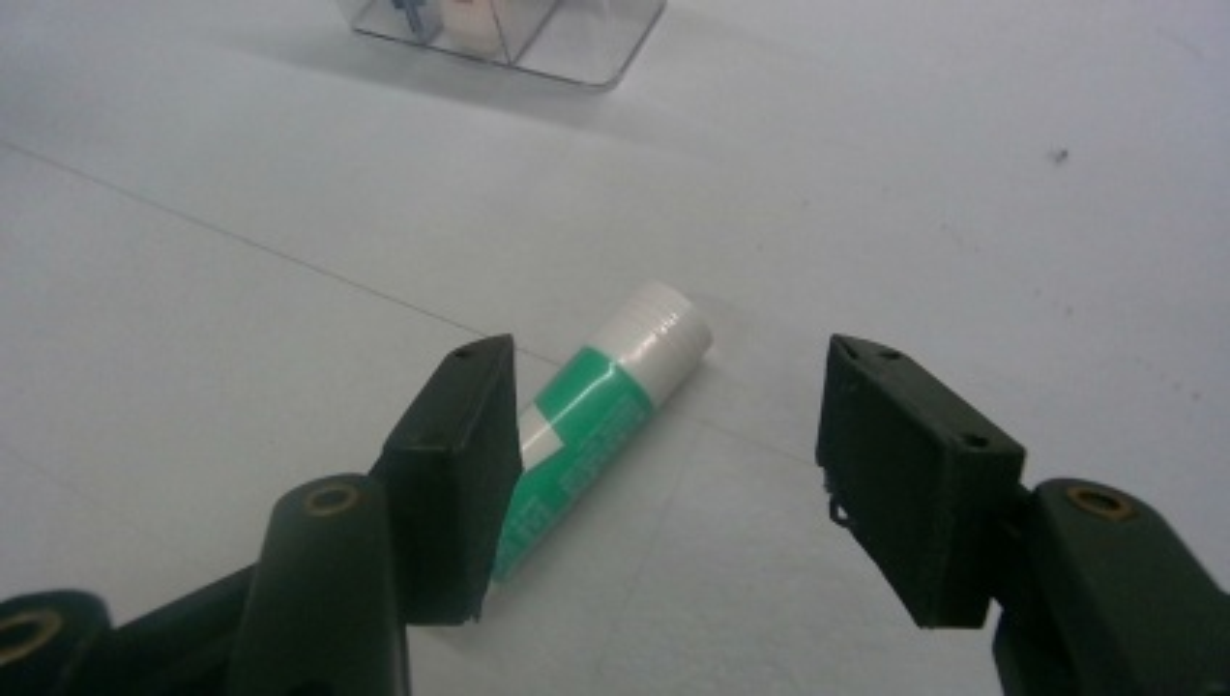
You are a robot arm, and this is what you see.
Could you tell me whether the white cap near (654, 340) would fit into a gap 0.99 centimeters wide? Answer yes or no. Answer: No
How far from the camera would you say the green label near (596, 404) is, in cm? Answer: 15.3 centimeters
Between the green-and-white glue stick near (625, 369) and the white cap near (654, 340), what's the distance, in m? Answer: 0.011 meters
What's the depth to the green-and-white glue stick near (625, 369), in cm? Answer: 15.6 centimeters
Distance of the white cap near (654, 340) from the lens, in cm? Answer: 16.0 centimeters
